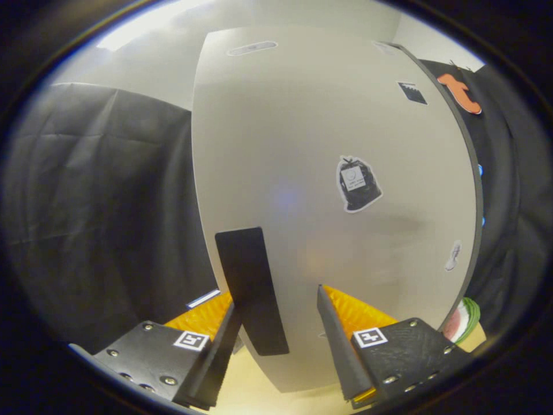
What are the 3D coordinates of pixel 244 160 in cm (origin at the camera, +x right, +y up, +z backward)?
(-2.6, 4.4, -15.0)

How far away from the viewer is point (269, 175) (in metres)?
0.150

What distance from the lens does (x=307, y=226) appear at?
14.8cm

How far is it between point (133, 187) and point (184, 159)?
269mm

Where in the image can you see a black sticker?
[358, 184]

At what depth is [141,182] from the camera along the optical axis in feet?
1.896

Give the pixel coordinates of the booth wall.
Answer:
(100,213)

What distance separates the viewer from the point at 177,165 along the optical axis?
708mm

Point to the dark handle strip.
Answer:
[251, 291]

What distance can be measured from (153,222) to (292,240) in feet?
2.191

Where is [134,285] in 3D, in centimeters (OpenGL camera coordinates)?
(-53.9, -32.3, -49.8)

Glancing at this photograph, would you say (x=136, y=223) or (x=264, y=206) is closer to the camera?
(x=264, y=206)

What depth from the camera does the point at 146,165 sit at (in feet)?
1.944

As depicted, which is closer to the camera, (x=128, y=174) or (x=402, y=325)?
(x=402, y=325)

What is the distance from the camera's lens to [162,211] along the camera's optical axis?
0.642 metres

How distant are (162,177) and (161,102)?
43.3 centimetres

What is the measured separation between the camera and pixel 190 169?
0.761m

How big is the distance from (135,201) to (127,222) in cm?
9.2

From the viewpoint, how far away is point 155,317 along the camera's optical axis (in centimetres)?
51.9

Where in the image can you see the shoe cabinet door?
(325, 144)

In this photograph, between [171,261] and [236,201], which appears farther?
[171,261]
